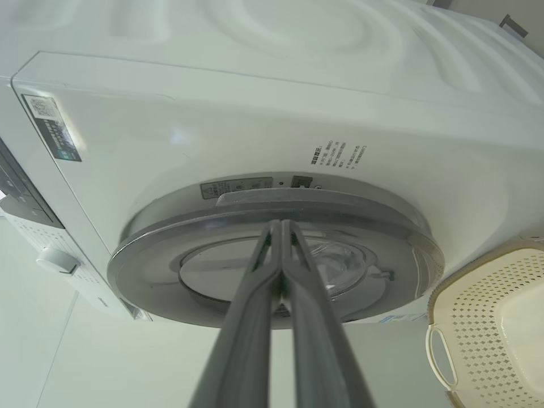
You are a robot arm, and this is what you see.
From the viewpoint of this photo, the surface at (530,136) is 235 millimetres away.
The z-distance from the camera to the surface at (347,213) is 218 millimetres.
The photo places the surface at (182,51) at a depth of 213 millimetres.
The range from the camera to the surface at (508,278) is 386 millimetres.
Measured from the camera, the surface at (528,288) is 396 millimetres away.
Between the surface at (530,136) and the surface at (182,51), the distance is 294 millimetres.
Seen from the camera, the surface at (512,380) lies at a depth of 437 millimetres.
